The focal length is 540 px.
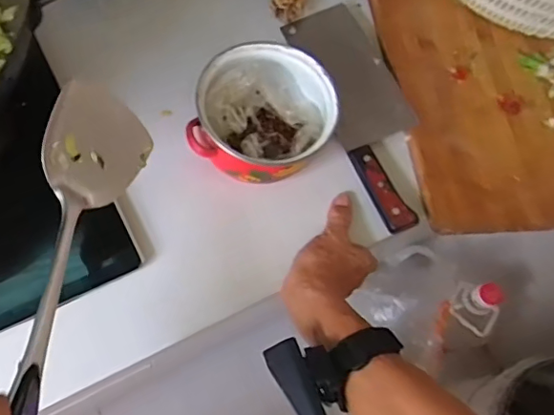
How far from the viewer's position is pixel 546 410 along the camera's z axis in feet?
4.11

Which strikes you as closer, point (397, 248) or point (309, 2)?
point (309, 2)

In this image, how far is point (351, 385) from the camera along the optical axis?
1.416ft

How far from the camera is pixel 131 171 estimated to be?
459 millimetres

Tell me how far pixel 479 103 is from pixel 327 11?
0.662 feet

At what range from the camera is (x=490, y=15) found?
26.81 inches

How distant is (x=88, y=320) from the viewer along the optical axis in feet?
2.04

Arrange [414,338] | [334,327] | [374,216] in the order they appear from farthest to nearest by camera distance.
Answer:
[414,338] → [374,216] → [334,327]

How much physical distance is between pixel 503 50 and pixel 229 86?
33.9cm

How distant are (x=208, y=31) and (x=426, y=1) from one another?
26.6 cm

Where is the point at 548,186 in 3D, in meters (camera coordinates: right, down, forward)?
(0.276, -0.023, 0.633)

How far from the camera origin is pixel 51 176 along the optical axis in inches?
15.78

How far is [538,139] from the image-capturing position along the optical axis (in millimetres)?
649

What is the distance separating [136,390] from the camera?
1.23 metres

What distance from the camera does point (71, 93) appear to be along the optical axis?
40.2cm

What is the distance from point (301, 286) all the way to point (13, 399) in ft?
0.86

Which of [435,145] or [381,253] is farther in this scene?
[381,253]

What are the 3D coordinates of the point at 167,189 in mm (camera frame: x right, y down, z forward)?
(-131, -21, 624)

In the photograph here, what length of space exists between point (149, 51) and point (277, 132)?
0.18 meters

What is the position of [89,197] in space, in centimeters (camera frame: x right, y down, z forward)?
(-15.7, -0.8, 42.9)

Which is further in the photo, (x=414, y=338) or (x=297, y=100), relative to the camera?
(x=414, y=338)

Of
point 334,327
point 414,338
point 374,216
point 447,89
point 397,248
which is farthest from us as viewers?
point 397,248

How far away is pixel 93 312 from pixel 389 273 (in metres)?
0.94
